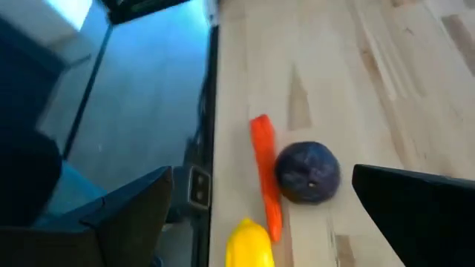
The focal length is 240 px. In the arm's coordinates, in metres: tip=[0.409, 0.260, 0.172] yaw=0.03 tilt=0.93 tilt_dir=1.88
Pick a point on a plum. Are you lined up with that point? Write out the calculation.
Plum: pixel (308, 172)
Where the gripper would land if it went straight down: (312, 230)
Offset right in the image ≈ 0.009 m
Offset up in the image ≈ 0.043 m
Image right, in the arm's axes = (cos(yaw), sin(yaw)) = (cos(0.03), sin(0.03)) = (1.000, 0.030)
Image up, in the arm's axes = (-sin(yaw), cos(yaw)) = (-0.030, 1.000)
Move = offset right * image right + offset up * image up = 0.009 * (1.000, 0.030) + 0.043 * (-0.030, 1.000) = (0.008, 0.043) m
Target = tip + move = (0.409, 0.260) + (0.008, 0.043) = (0.417, 0.303) m
Distance to move = sqrt(0.008^2 + 0.043^2) = 0.044 m
Lined up (within 0.02 m)? 0.044 >= 0.02, so no
